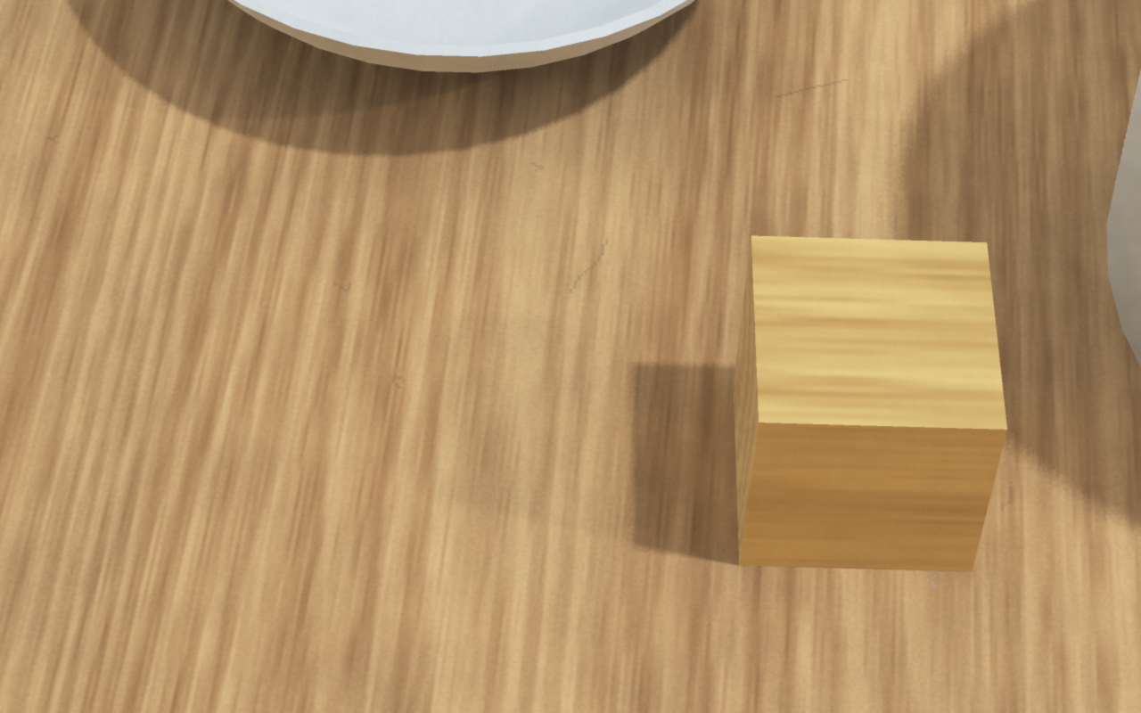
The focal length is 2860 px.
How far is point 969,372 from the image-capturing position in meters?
0.517

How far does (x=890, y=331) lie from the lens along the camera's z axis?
52.2cm

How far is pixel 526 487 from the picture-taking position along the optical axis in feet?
1.812

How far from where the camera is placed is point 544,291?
22.99 inches

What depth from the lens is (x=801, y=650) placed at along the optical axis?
0.531m

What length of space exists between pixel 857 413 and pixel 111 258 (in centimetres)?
16.7

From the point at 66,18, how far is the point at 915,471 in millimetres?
227

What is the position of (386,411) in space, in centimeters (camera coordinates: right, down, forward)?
(-3.6, 1.1, 56.3)

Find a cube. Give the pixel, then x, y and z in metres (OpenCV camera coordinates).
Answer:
(866, 404), at (0.053, 0.009, 0.511)

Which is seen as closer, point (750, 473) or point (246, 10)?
point (750, 473)

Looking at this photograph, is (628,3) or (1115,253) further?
(628,3)

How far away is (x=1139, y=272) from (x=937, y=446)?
0.258 ft

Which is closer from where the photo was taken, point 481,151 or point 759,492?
point 759,492

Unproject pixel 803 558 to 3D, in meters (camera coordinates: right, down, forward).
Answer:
(0.044, 0.038, 0.540)

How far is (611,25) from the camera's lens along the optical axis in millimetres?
584

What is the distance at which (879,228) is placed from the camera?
59.8 cm

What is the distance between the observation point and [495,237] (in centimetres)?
59.3

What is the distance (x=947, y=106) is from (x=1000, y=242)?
0.040 m
